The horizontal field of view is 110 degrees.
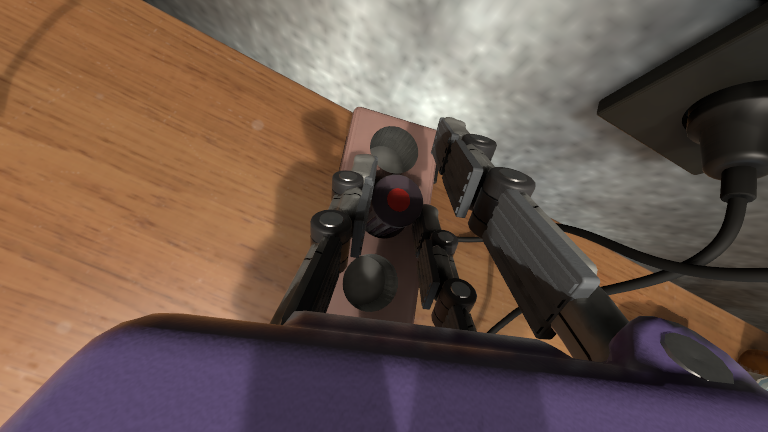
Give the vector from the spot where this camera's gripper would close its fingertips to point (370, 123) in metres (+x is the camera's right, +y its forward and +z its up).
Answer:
(-0.019, 0.052, 0.054)

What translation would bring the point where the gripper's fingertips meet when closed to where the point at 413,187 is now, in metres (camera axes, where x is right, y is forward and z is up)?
(0.009, 0.017, 0.004)

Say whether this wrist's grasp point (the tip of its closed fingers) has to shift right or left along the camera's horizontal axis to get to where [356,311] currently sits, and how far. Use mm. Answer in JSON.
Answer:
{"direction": "left", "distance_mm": 26}

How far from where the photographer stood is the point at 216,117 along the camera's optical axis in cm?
22.6

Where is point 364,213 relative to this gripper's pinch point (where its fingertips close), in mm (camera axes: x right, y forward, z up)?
(-17, -40, -12)

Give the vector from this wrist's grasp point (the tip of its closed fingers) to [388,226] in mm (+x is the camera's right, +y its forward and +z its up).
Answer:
(-6, 23, -20)

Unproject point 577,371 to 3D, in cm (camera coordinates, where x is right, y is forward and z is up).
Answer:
(2.3, 3.3, -1.9)

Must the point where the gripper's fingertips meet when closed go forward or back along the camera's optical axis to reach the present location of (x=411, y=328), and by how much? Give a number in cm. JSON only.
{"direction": "back", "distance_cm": 10.4}

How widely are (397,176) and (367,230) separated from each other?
58 millimetres

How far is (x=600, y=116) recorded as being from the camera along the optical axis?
0.160 meters

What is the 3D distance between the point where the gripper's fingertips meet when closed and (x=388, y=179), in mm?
17

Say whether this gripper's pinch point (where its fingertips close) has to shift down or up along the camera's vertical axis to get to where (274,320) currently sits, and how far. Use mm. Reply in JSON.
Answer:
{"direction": "down", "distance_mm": 39}

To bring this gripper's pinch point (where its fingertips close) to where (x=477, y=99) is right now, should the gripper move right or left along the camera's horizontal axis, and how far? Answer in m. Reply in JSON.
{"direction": "right", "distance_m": 0.060}

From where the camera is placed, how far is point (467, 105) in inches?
8.20

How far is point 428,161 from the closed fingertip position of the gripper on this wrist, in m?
0.069

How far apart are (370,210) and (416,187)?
0.031m

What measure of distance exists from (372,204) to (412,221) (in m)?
0.025

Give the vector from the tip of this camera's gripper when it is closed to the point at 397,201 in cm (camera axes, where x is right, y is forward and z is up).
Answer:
(-0.1, 1.2, -0.5)

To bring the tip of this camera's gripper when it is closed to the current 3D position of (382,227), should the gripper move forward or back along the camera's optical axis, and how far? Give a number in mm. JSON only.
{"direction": "forward", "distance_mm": 24}

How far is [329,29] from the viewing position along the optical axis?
194mm
